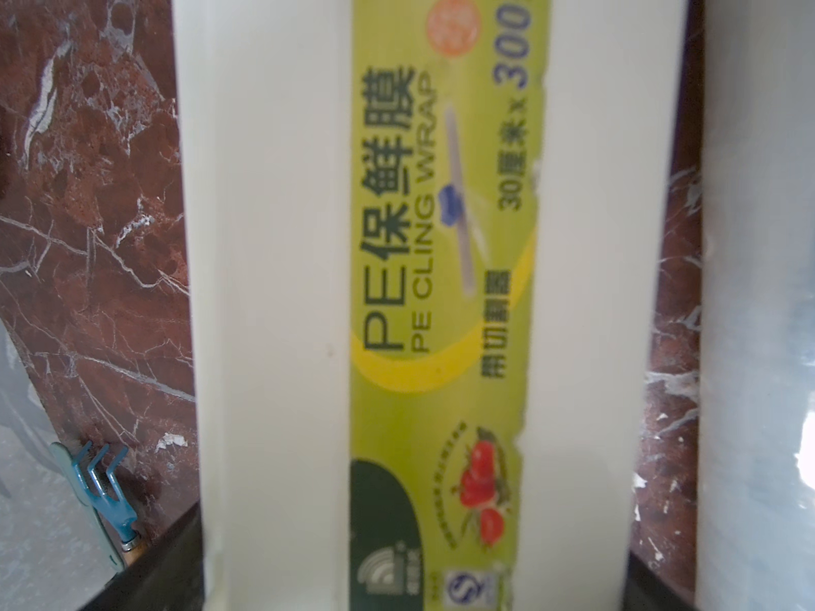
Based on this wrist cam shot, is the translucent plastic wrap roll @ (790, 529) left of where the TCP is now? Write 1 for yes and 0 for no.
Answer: 0
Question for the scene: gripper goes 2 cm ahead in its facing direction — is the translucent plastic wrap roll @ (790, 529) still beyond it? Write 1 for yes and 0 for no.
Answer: 1
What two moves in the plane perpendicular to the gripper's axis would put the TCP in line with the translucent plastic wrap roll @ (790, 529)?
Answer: 18.7 cm to the right, 7.2 cm down
